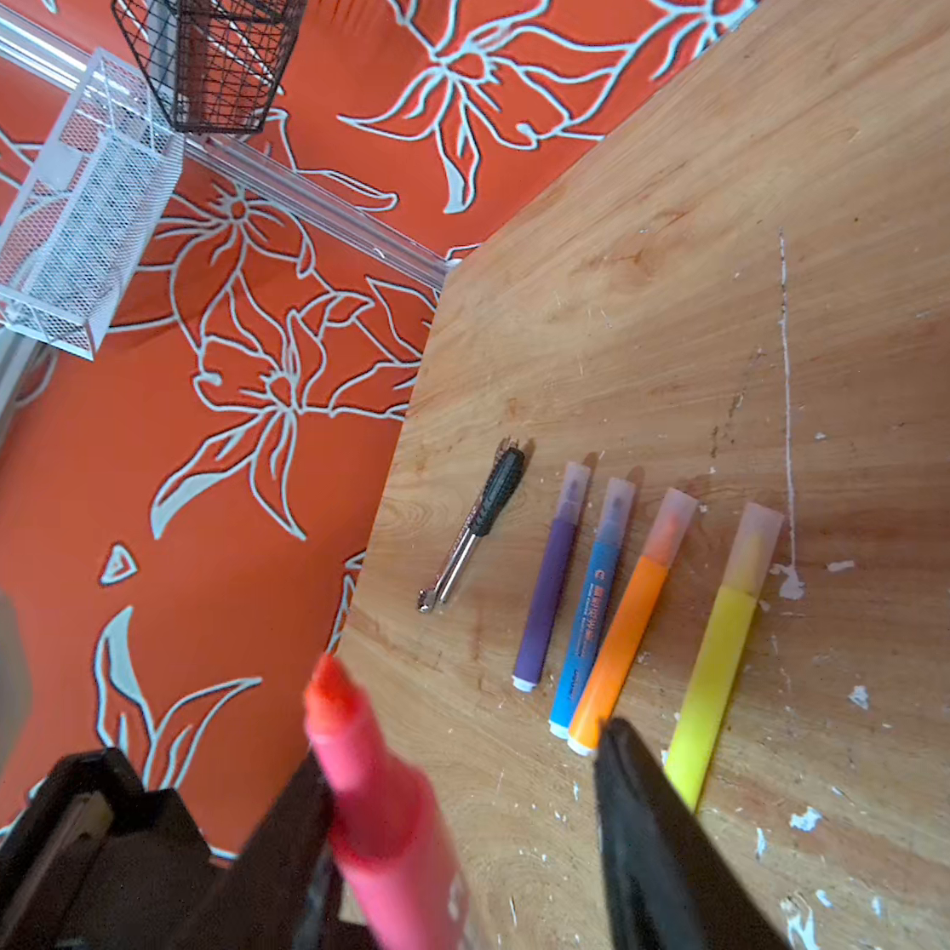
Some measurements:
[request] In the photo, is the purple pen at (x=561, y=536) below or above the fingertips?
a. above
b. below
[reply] a
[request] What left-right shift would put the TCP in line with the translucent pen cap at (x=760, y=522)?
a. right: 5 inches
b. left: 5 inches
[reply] a
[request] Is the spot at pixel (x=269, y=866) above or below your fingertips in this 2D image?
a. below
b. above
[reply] a
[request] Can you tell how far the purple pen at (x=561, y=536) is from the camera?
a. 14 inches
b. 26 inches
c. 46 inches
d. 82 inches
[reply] a
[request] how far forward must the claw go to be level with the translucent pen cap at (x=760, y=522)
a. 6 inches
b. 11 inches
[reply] a
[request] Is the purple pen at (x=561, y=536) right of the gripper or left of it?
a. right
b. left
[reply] a
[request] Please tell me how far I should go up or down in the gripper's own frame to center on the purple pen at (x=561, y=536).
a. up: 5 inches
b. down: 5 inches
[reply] b
